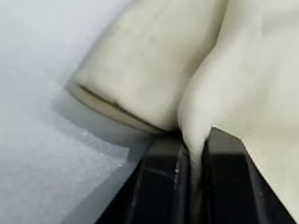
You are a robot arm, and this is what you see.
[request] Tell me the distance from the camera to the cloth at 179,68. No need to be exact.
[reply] About 9 centimetres
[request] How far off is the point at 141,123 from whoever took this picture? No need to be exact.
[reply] About 9 centimetres
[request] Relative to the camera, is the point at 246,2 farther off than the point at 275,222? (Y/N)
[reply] Y
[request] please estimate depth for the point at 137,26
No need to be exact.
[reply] About 9 centimetres
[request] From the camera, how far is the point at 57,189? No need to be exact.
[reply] About 8 centimetres
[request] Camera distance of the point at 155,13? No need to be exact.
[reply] About 10 centimetres
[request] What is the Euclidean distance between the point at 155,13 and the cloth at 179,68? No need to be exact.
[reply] About 2 centimetres
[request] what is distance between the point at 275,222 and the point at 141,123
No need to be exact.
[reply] About 4 centimetres
